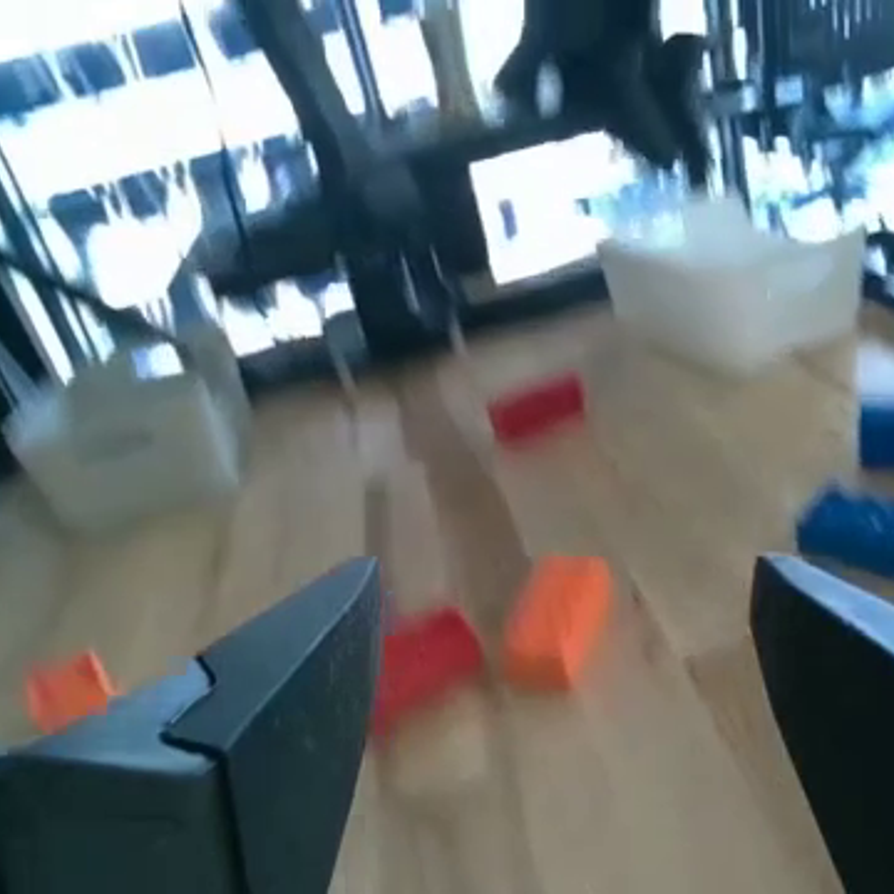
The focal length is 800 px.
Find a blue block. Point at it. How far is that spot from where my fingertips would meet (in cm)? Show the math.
Where the fingertips would meet: pixel (579, 586), depth ≈ 10.9 cm
Blue block: pixel (885, 535), depth ≈ 34.7 cm
Ahead = object depth − fingertip depth = 34.7 − 10.9 = 23.8 cm
Right of the fingertips ≈ 15.6 cm
Down from the fingertips ≈ 1.9 cm
Total distance = √(ahead² + right² + down²) = √(23.8² + 15.6² + 1.9²) = 28.5 cm
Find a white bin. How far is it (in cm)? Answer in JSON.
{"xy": [728, 294], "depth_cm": 53.2}
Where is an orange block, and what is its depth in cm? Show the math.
Position in the image: (564, 599)
Edge pixels: (517, 605), (596, 637)
Span in the image = √((596 − 517)² + (637 − 605)²) = 85 px
True span ≈ 3.7 cm
Depth = focal length × true span / span in the image = 800 × 3.7 / 85 = 34.8 cm
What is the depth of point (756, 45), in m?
2.227
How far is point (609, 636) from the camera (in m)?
0.359
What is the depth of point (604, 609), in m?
0.372
